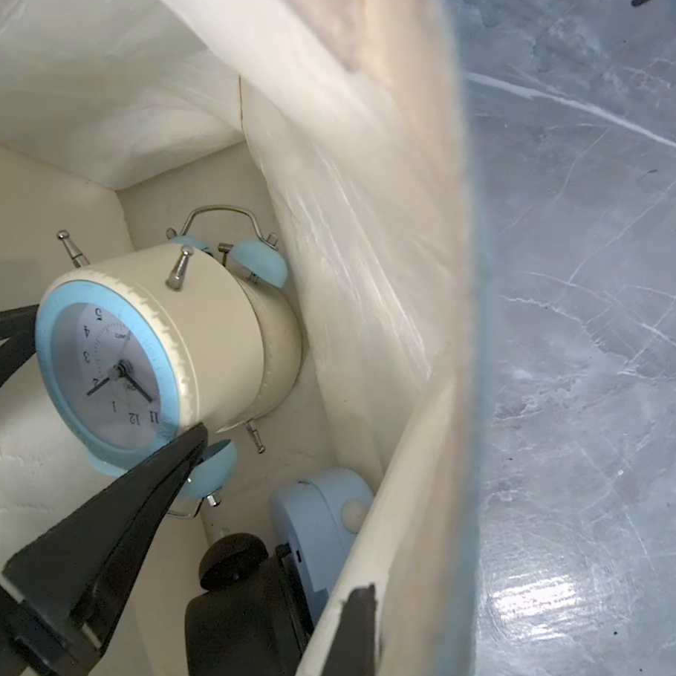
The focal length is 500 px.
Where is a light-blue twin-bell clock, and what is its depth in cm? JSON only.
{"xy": [167, 336], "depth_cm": 20.2}
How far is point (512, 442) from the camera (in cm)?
30.1
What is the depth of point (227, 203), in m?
0.320
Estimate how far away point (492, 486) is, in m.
0.302
